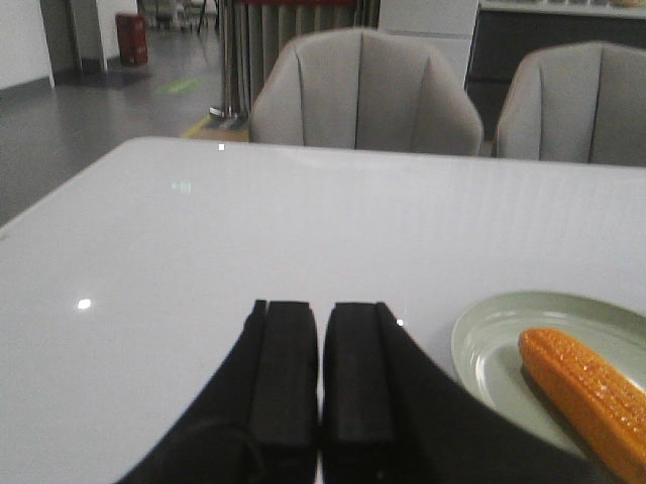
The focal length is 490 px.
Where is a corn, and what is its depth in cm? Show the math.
Pixel: (596, 397)
Endpoints: (568, 420), (622, 375)
Apparent size = sqrt((622 - 568)^2 + (420 - 375)^2) = 70 px
Physical size: about 4.3 cm
Depth = focal length * physical size / apparent size = 490 * 4.3 / 70 = 30.1 cm
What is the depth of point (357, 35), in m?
1.11
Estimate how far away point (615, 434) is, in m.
0.28
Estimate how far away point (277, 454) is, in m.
0.07
